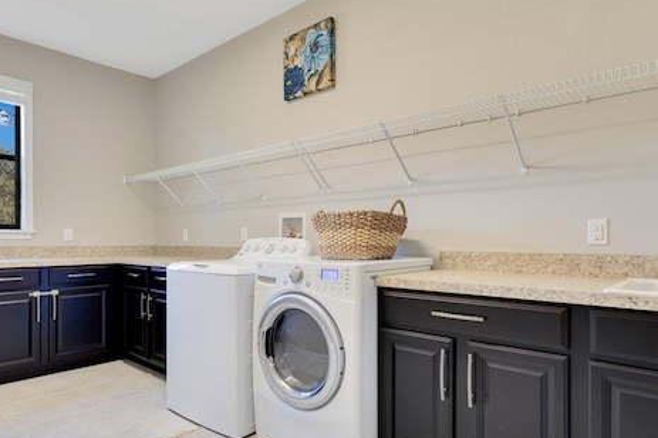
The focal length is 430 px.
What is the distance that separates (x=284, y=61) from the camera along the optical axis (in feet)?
10.2

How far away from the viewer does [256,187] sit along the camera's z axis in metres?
3.32

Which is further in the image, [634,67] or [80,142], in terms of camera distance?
[80,142]

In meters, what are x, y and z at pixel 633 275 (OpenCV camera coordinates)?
(1.20, 0.23, 1.77)

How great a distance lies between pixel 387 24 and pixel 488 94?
2.54 feet

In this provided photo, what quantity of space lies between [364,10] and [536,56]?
1078mm

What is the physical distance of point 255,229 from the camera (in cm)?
329

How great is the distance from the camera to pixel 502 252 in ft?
6.93

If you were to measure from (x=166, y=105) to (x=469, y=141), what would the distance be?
310cm

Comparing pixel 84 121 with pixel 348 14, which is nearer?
pixel 348 14

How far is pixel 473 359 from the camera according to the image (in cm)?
161

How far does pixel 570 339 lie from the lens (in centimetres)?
142

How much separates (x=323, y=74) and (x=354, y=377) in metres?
1.92

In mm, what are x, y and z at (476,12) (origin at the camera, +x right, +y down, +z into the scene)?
(721, -1011, 2258)

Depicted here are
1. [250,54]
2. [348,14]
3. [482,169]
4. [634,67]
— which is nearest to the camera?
[634,67]

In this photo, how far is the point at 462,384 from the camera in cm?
163

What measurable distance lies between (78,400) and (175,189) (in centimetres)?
203

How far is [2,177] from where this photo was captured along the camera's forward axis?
3.44m

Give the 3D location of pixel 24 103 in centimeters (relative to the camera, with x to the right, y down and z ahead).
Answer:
(-251, -95, 350)

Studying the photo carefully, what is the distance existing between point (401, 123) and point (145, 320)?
2339 millimetres

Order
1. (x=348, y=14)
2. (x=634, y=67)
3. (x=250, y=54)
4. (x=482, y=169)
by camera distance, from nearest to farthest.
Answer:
1. (x=634, y=67)
2. (x=482, y=169)
3. (x=348, y=14)
4. (x=250, y=54)

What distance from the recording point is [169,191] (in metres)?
4.01
